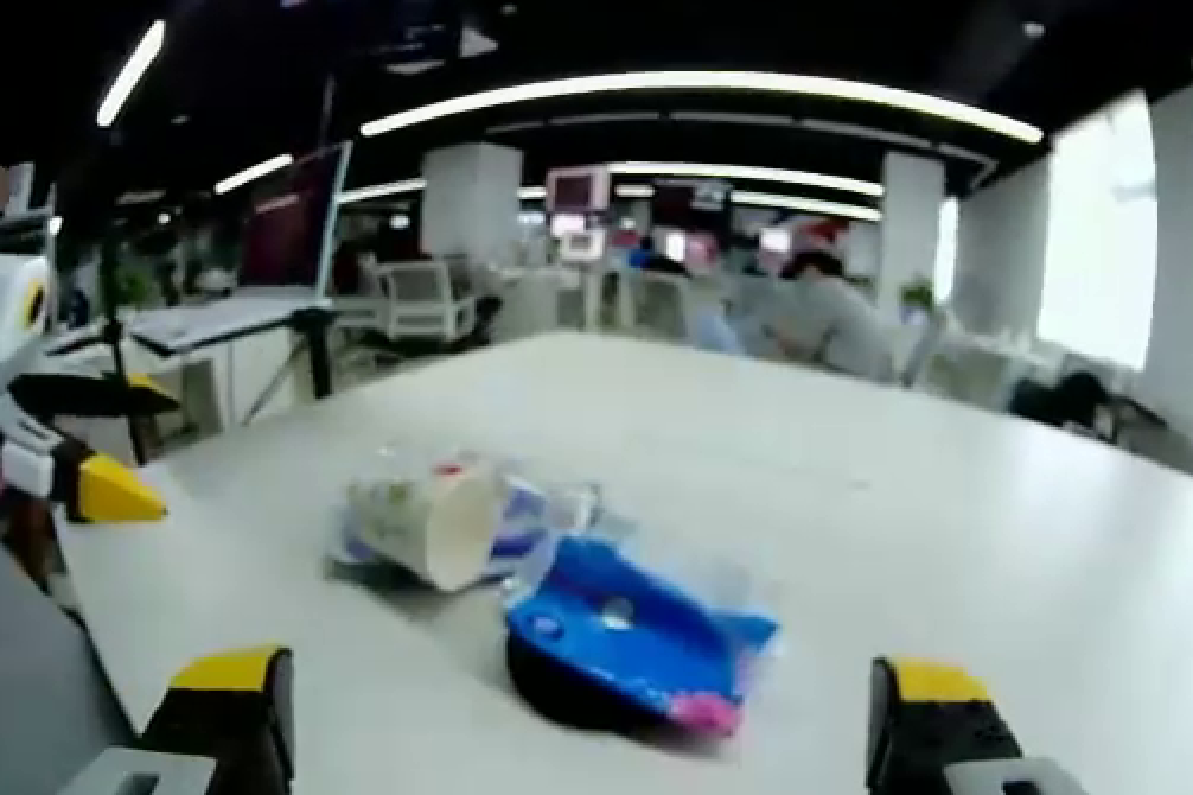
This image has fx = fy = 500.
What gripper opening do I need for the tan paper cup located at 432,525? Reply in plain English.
The tan paper cup located at 432,525 measures 2.6 in across.

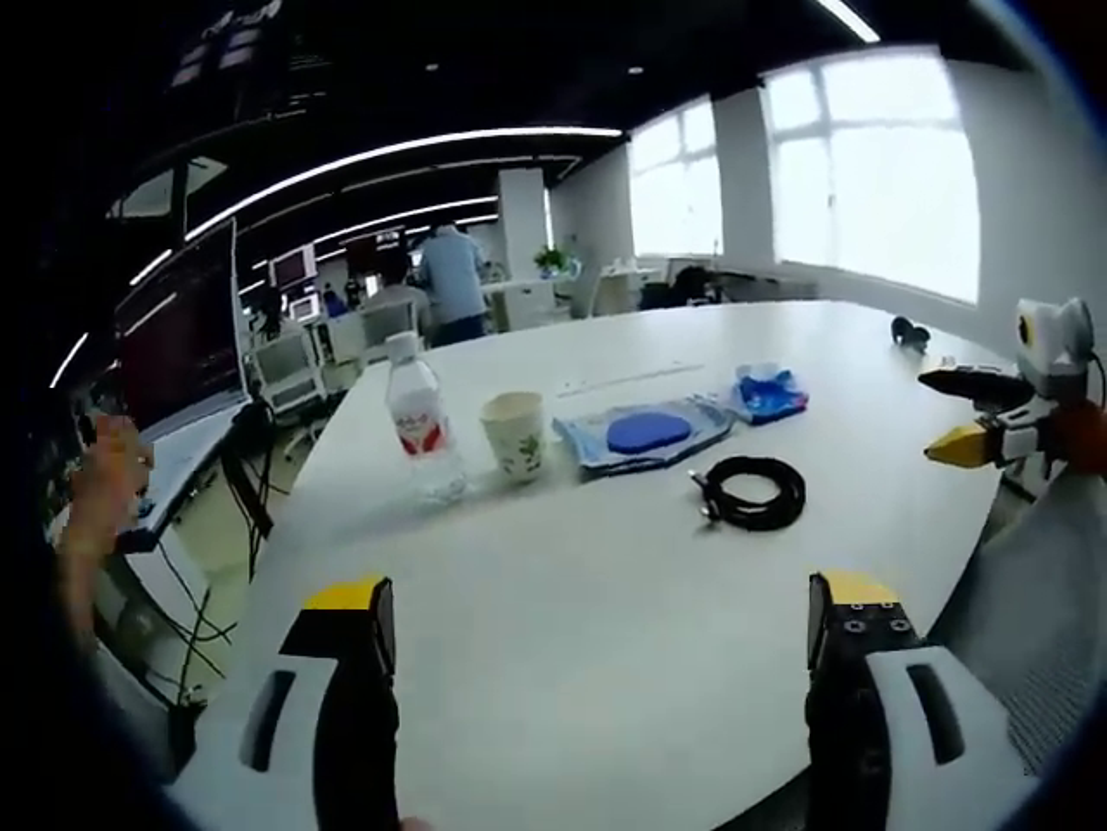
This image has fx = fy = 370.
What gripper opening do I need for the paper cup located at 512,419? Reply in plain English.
The paper cup located at 512,419 measures 2.2 in across.

